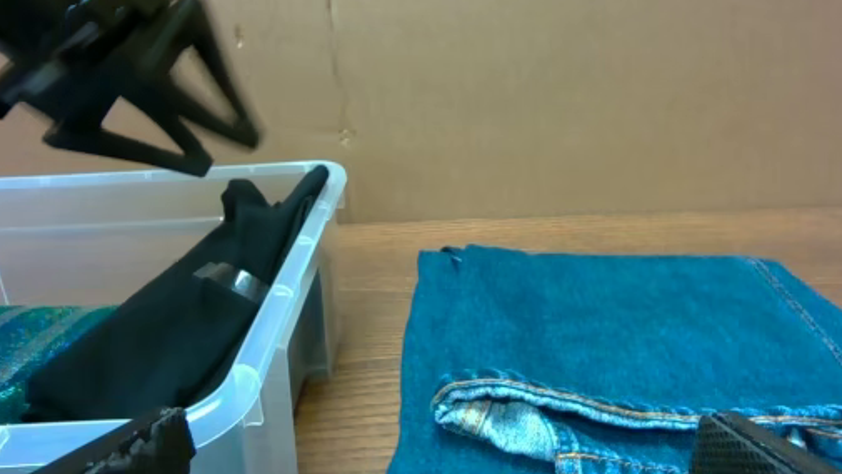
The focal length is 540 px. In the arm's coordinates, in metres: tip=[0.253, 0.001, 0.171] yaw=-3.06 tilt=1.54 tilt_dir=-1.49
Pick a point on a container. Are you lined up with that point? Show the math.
Container: at (287, 301)
Where the gripper would land if lowered straight down: below the image
Error right in the image ≈ -0.070 m
Error up in the image ≈ 0.131 m
Image right, in the arm's axes = (cos(yaw), sin(yaw)) = (cos(-3.06), sin(-3.06)) = (-0.997, -0.082)
Image up, in the arm's axes = (-sin(yaw), cos(yaw)) = (0.082, -0.997)
Move = error right × image right + error up × image up = -0.070 × (-0.997, -0.082) + 0.131 × (0.082, -0.997) = (0.081, -0.125) m
New position = tip + move = (0.253, 0.001) + (0.081, -0.125) = (0.334, -0.124) m
Distance to move = √(0.081² + (-0.125)²) = 0.149 m
Lined up (within 0.02 m)? 0.149 ≥ 0.02, so no
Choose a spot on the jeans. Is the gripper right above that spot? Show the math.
Jeans: at (612, 359)
Where the gripper would land if lowered straight down: below the image
Error right in the image ≈ 0.097 m
Error up in the image ≈ 0.191 m
Image right, in the arm's axes = (cos(yaw), sin(yaw)) = (cos(-3.06), sin(-3.06)) = (-0.997, -0.082)
Image up, in the arm's axes = (-sin(yaw), cos(yaw)) = (0.082, -0.997)
Move = error right × image right + error up × image up = 0.097 × (-0.997, -0.082) + 0.191 × (0.082, -0.997) = (-0.081, -0.198) m
New position = tip + move = (0.253, 0.001) + (-0.081, -0.198) = (0.172, -0.197) m
Distance to move = √((-0.081)² + (-0.198)²) = 0.214 m
Lined up (within 0.02 m)? 0.214 ≥ 0.02, so no
